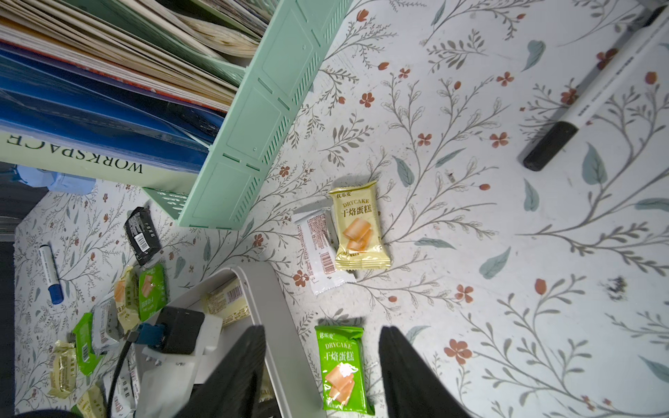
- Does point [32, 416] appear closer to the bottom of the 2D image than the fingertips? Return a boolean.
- True.
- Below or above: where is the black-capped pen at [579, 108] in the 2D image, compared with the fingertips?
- Above.
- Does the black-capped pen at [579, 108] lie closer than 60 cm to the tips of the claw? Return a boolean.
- True
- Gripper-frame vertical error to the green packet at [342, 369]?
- Down 15.1 cm.
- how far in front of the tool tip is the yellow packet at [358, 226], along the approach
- Around 14.3 cm.
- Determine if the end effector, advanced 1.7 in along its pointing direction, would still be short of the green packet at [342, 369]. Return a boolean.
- True
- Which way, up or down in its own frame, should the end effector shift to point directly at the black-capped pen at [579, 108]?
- Up.
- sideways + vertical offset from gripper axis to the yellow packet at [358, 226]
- Right 3.3 cm, then down 3.8 cm.
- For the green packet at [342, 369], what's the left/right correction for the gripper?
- Right 1.7 cm.
